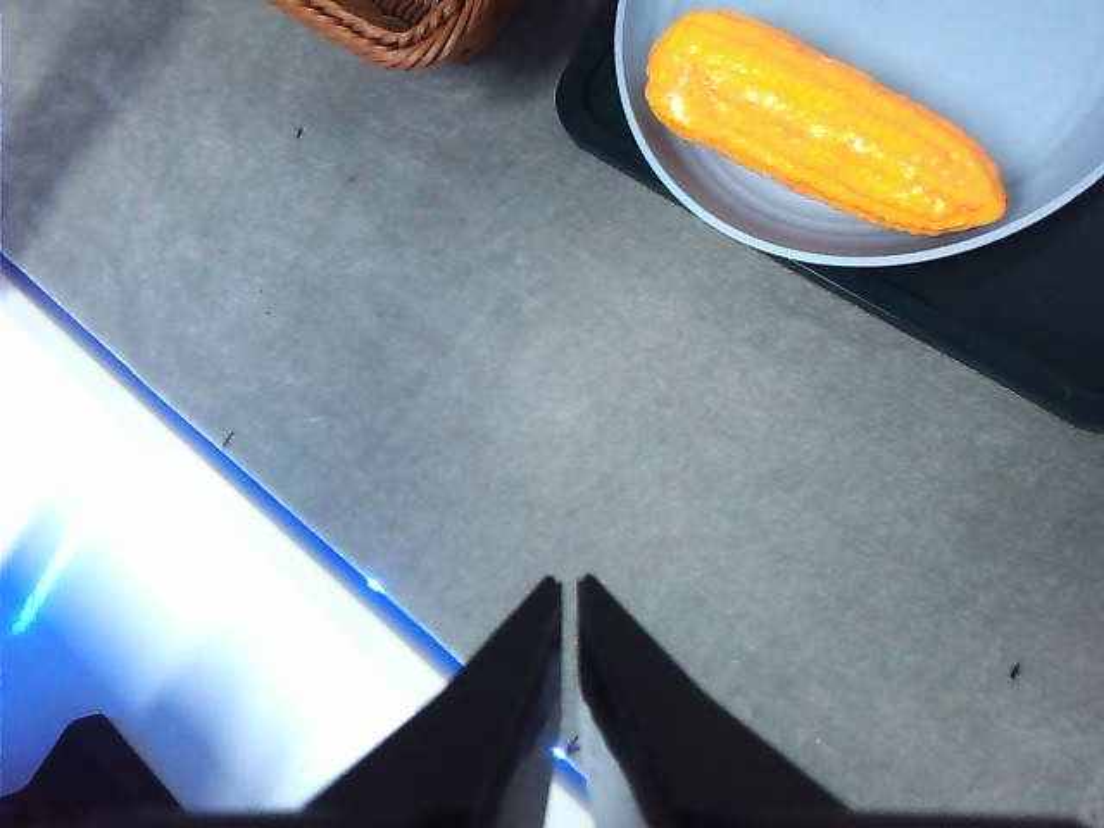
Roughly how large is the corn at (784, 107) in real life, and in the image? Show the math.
Actual size ≈ 13.5 cm
Opposite edges: (655, 46), (1003, 213)
Size in pixels = √((1003 − 655)² + (213 − 46)²) = 386 px
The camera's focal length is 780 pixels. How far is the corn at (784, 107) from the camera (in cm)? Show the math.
Depth = focal length × actual size / size in pixels = 780 × 13.5 / 386 = 27.3 cm
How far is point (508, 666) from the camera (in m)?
0.090
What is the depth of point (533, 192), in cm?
35.0
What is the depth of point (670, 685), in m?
0.085
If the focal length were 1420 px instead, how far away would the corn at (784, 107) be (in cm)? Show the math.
Depth = focal length × actual size / size in pixels = 1420 × 13.5 / 386 = 49.7 cm
